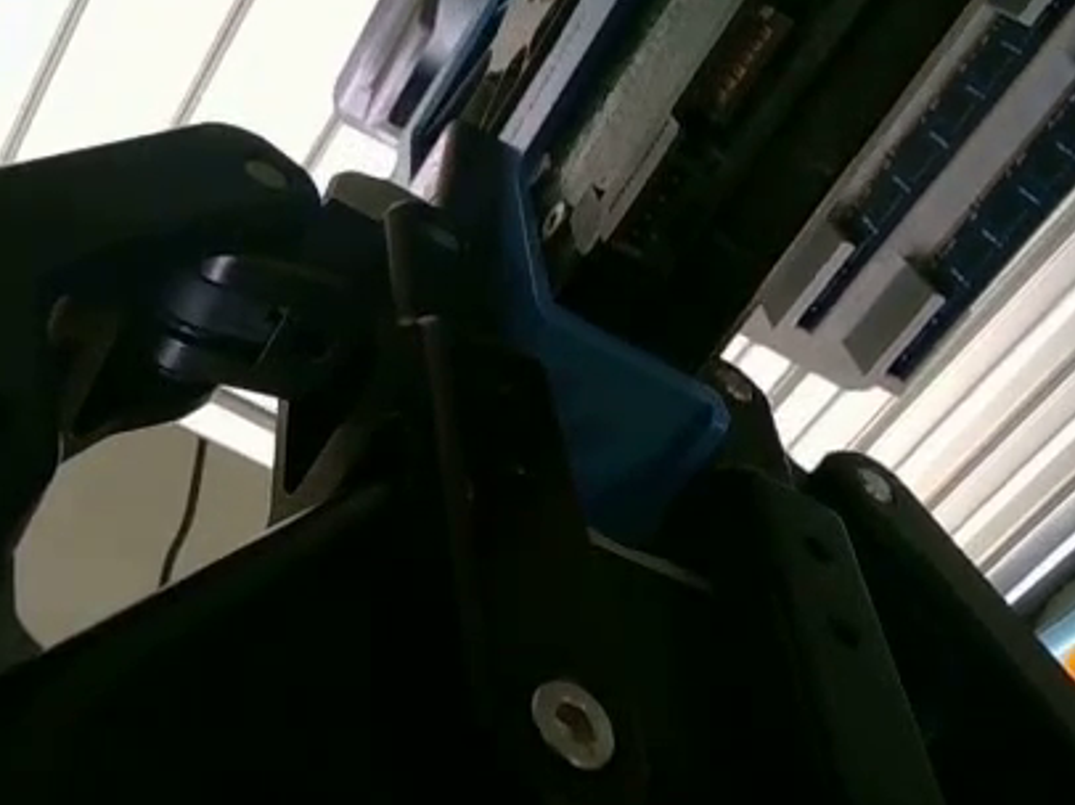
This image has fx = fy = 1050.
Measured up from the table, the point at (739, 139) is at 19 cm.
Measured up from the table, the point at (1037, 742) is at 24 cm.
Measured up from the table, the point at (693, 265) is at 19 cm.
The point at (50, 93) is 0 cm above the table.
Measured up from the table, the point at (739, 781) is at 25 cm.
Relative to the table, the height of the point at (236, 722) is 26 cm.
